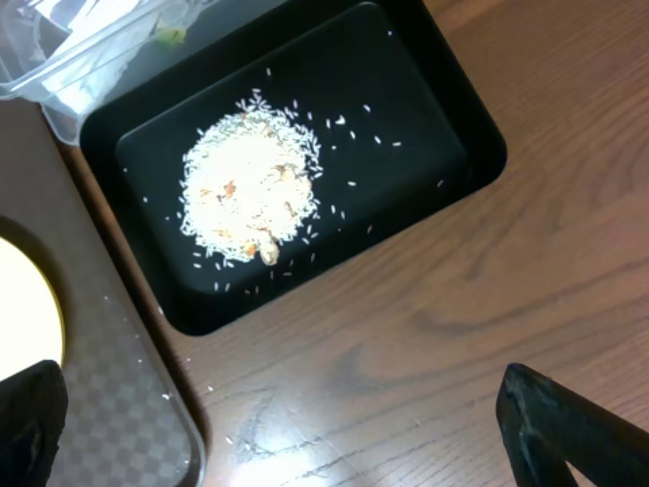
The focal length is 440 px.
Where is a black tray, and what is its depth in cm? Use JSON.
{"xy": [353, 54], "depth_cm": 35.1}
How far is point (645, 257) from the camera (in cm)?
33.0
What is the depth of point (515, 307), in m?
0.335
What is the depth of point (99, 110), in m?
0.336
